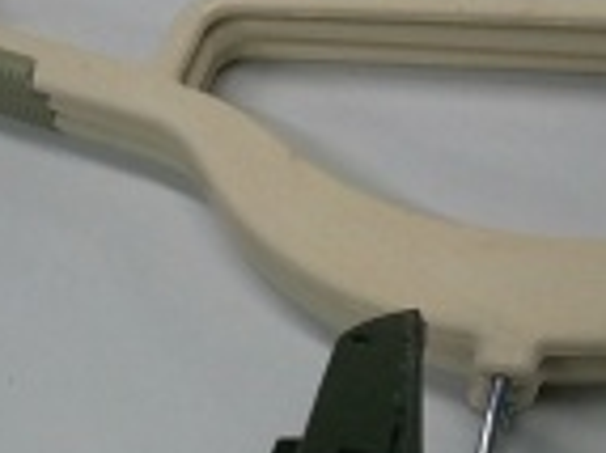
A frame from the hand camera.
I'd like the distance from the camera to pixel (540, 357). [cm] about 12.7 cm
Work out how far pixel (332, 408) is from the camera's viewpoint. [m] about 0.082 m
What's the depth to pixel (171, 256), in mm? about 170 mm
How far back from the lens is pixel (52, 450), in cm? about 15.2 cm
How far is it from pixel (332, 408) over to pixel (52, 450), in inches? about 3.3 in
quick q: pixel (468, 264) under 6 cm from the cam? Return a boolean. false
